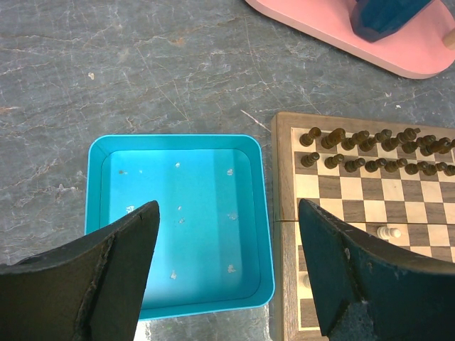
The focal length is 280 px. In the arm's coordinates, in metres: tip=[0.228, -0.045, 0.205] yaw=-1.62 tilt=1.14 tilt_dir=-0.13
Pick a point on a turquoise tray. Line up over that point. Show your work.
Turquoise tray: pixel (212, 266)
Where the gripper would land: (202, 229)
Offset right in the image ≈ 0.012 m
Offset up in the image ≈ -0.042 m
Image right, in the arm's axes = (cos(yaw), sin(yaw)) = (cos(-1.62), sin(-1.62)) = (-0.049, -0.999)
Image up, in the arm's axes = (-sin(yaw), cos(yaw)) = (0.999, -0.049)
Move = offset right · image right + offset up · image up = 0.012 · (-0.049, -0.999) + (-0.042) · (0.999, -0.049) = (-0.043, -0.010) m
Goal = tip + move = (0.228, -0.045) + (-0.043, -0.010) = (0.185, -0.055) m
Length of the move = √((-0.043)² + (-0.010)²) = 0.044 m
Lined up to begin with (within 0.02 m)? 0.044 ≥ 0.02, so no
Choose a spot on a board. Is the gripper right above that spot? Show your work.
Board: pixel (413, 204)
Where the gripper would land: (202, 229)
Offset right in the image ≈ 0.279 m
Offset up in the image ≈ 0.033 m
Image right, in the arm's axes = (cos(yaw), sin(yaw)) = (cos(-1.62), sin(-1.62)) = (-0.049, -0.999)
Image up, in the arm's axes = (-sin(yaw), cos(yaw)) = (0.999, -0.049)
Move = offset right · image right + offset up · image up = 0.279 · (-0.049, -0.999) + 0.033 · (0.999, -0.049) = (0.019, -0.280) m
Goal = tip + move = (0.228, -0.045) + (0.019, -0.280) = (0.247, -0.325) m
Length of the move = √(0.019² + (-0.280)²) = 0.281 m
Lined up (within 0.02 m)? 0.281 ≥ 0.02, so no
